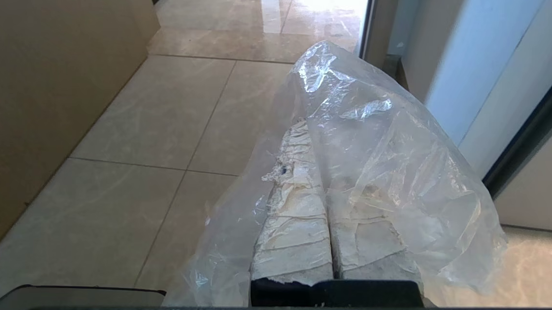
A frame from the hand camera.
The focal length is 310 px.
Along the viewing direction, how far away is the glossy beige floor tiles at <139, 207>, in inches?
35.3 inches.
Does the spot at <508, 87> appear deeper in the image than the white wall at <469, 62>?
Nope.
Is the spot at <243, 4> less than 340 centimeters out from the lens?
Yep.
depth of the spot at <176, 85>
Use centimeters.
126.4 centimeters.
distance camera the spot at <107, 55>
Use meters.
1.156 meters.
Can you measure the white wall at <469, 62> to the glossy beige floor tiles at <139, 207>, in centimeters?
90.4 centimeters.
